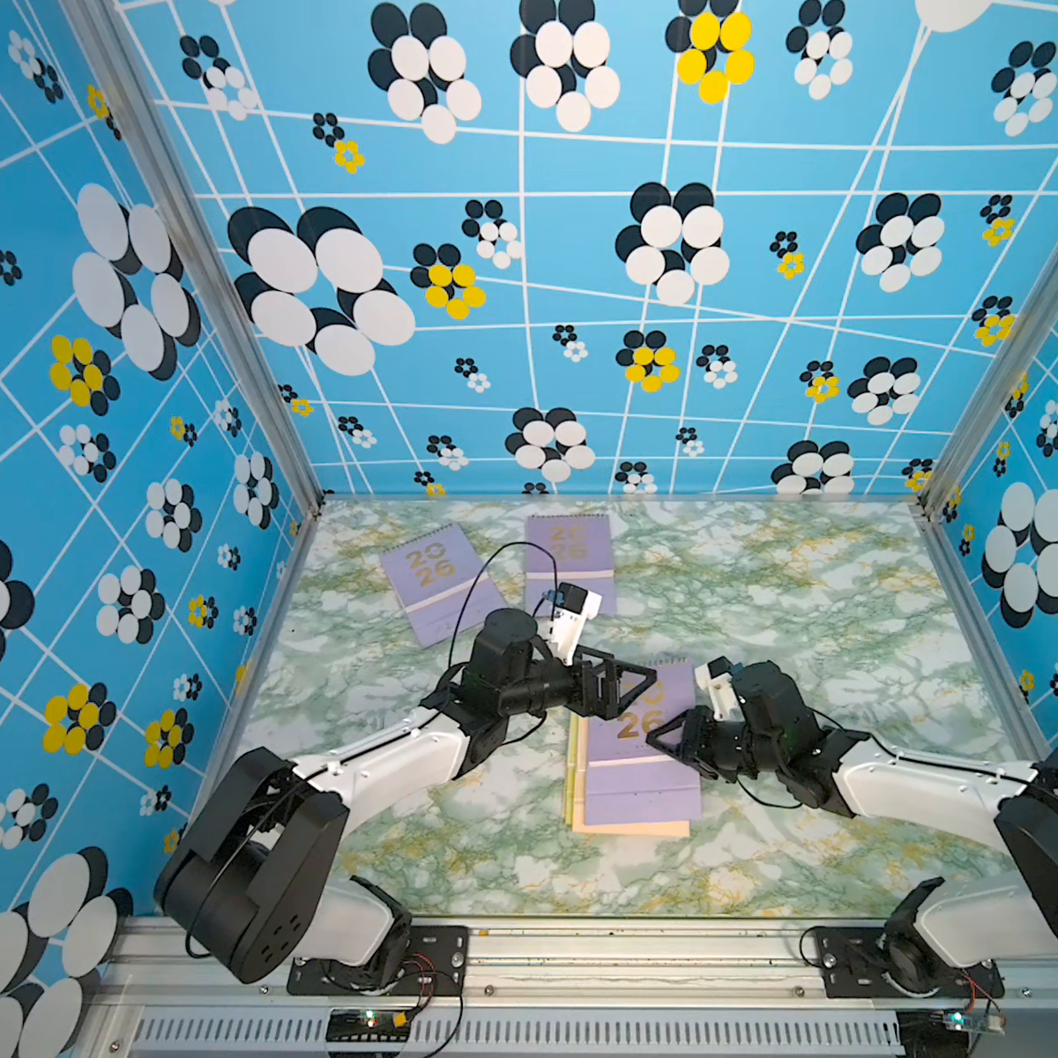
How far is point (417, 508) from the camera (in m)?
1.22
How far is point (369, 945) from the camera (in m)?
0.62
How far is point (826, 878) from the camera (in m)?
0.81
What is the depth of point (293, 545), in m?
1.22
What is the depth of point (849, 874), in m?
0.82
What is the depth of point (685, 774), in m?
0.80
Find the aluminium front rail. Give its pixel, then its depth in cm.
(690, 988), 73.8 cm
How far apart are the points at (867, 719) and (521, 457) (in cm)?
72.5
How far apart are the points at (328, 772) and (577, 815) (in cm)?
43.5
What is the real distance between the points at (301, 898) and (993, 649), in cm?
108.0
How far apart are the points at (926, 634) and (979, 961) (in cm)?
53.8
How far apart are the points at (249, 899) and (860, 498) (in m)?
1.17
